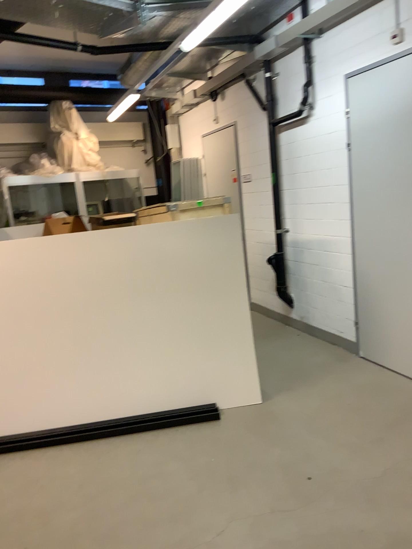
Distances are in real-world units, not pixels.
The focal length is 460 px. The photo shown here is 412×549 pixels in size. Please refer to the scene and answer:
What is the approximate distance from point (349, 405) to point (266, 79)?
3249 millimetres

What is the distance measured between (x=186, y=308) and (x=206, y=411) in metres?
0.73

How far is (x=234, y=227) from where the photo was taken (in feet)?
10.8

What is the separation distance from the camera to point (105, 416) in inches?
128

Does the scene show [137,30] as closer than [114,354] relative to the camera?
No

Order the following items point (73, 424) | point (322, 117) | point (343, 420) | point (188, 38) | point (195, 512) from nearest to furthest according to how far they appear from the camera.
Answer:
point (195, 512)
point (343, 420)
point (73, 424)
point (188, 38)
point (322, 117)

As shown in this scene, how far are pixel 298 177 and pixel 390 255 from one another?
135cm

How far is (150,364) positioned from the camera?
3.30 meters

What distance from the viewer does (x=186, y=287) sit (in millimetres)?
3299

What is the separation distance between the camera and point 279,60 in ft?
14.6

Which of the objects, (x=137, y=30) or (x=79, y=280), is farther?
(x=137, y=30)

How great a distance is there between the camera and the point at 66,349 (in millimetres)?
3270

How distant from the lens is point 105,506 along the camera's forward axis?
7.80 feet

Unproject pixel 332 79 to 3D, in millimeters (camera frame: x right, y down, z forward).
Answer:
(1072, -1590, 3832)

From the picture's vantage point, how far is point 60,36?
351 centimetres

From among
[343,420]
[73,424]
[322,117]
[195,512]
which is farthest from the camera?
[322,117]

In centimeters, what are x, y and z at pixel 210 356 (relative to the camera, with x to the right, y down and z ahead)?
(4, 64, 333)

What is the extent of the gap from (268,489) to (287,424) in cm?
66

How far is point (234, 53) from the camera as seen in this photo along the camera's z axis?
16.0 feet

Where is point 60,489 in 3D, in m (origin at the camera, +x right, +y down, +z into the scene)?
(-0.81, 1.24, 2.56)

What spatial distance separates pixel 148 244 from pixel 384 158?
1838 mm

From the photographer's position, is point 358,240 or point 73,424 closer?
point 73,424

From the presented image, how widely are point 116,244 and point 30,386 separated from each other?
3.85 ft
